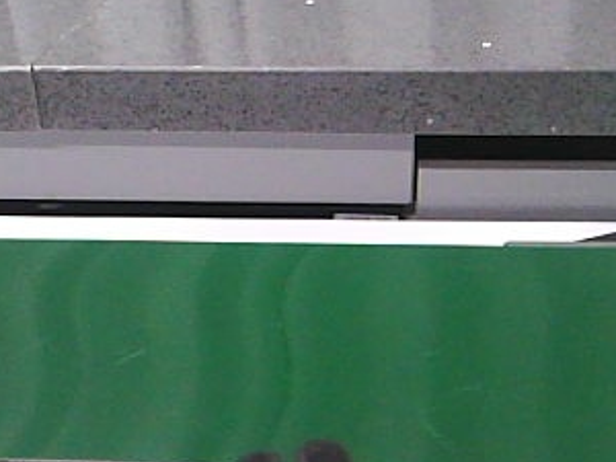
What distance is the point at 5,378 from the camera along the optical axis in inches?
13.58

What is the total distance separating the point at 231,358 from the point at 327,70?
26.7cm

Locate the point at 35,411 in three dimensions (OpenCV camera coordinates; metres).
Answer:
(-0.089, 0.059, 0.328)

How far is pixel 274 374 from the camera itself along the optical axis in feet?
1.14

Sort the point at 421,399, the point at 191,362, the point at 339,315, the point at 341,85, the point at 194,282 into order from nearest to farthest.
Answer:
1. the point at 421,399
2. the point at 191,362
3. the point at 339,315
4. the point at 194,282
5. the point at 341,85

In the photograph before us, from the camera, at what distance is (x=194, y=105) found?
594 mm

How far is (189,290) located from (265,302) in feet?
0.11

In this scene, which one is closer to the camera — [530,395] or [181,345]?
[530,395]

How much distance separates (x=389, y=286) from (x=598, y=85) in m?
0.24

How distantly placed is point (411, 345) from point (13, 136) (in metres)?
0.35

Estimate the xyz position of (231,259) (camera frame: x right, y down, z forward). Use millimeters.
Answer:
(-32, 12, 421)

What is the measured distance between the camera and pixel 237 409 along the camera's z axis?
0.33 meters

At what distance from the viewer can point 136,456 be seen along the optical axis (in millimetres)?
307

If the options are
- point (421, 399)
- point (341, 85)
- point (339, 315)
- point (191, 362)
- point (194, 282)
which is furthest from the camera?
point (341, 85)

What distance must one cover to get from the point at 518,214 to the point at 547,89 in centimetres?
8.6

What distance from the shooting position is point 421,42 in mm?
634

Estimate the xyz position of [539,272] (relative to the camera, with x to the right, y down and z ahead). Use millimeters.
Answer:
(93, 17, 408)

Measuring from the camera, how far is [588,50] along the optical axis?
0.61 m

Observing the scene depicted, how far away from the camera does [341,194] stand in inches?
24.78

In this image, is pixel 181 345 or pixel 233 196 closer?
pixel 181 345

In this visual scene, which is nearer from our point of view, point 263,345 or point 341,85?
point 263,345

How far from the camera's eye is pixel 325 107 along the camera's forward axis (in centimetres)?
59.0

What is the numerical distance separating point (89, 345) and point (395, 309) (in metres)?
0.12
